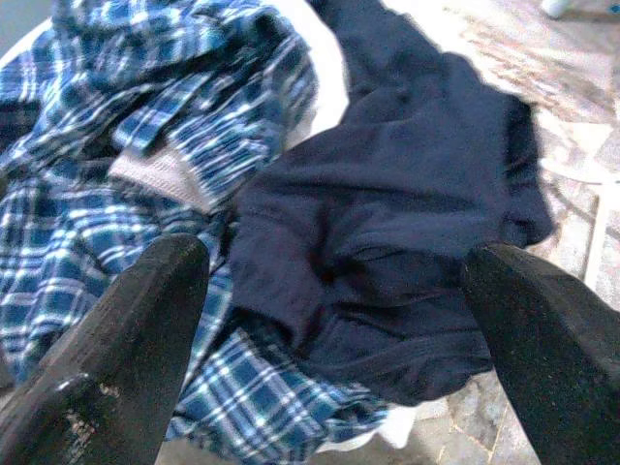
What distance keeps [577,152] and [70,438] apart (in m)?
1.352

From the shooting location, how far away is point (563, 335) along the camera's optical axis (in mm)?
64

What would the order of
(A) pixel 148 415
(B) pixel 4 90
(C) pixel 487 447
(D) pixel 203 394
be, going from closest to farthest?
(A) pixel 148 415, (D) pixel 203 394, (B) pixel 4 90, (C) pixel 487 447

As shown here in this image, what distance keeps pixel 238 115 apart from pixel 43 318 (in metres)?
0.126

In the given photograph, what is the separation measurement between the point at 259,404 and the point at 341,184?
105 mm

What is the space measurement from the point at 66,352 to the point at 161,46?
16.9cm

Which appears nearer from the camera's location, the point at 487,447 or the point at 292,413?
the point at 292,413

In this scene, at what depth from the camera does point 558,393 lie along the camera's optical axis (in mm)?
66

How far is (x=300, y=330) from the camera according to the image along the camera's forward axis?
0.554ft

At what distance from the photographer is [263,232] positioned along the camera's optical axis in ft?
0.574

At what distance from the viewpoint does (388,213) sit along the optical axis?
184 millimetres

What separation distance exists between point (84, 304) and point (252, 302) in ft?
0.267

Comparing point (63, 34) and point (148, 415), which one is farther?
point (63, 34)

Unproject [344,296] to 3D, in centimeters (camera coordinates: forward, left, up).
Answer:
(18.6, -1.4, -3.1)

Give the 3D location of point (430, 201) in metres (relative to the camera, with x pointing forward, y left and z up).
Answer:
(0.184, -0.054, 0.014)

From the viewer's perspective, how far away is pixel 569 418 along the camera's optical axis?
0.064 meters

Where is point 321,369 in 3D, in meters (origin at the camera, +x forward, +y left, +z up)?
(0.178, -0.003, -0.062)

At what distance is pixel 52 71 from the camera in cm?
20.4

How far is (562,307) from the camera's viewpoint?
2.65 inches

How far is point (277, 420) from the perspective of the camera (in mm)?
174

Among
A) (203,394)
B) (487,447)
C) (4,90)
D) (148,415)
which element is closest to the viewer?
(148,415)

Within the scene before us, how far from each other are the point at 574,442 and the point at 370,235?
0.117 meters

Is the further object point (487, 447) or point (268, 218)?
point (487, 447)
